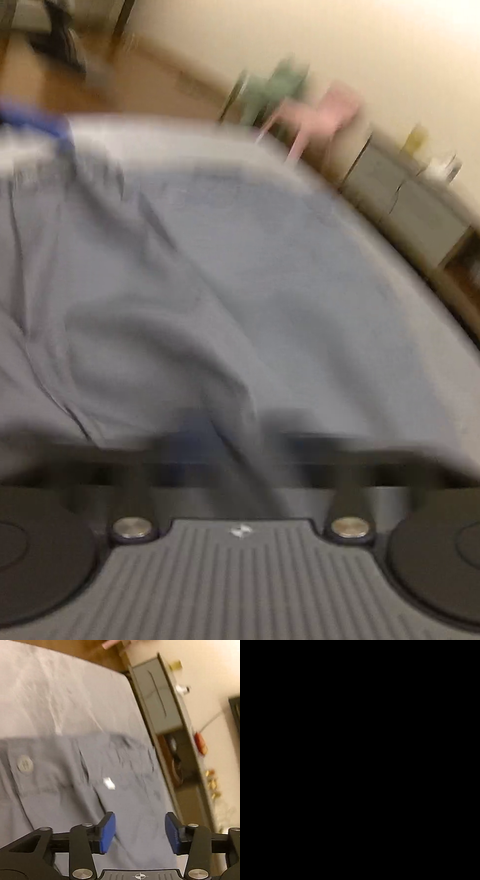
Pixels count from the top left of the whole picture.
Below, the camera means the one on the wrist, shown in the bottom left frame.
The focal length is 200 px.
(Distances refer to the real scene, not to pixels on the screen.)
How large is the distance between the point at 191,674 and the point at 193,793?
1.140 metres

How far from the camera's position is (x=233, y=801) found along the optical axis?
5.729 feet

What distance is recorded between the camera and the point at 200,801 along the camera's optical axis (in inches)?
61.04

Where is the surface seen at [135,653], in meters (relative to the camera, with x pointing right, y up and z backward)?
(0.140, 1.169, -1.924)

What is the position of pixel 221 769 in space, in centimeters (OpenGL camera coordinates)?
(99.6, -8.1, -174.9)

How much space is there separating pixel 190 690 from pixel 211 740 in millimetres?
533

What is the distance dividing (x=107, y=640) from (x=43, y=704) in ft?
6.111

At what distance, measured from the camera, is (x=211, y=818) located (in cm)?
155.0

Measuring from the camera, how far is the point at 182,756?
1734mm

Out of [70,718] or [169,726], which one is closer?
[70,718]

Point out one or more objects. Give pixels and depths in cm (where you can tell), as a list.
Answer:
- low cabinet [164, 711]: 156.1 cm
- grey garment [54, 780]
- pale grey sheet [6, 694]: 23.5 cm

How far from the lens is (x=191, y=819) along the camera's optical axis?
1.604 metres

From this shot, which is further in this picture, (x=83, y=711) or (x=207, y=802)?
(x=207, y=802)

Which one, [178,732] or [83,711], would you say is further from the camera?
[178,732]

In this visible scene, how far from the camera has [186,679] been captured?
1.745m

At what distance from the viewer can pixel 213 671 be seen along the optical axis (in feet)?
5.244

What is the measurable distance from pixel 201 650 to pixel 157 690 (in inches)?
27.62

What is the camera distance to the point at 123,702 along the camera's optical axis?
0.569m
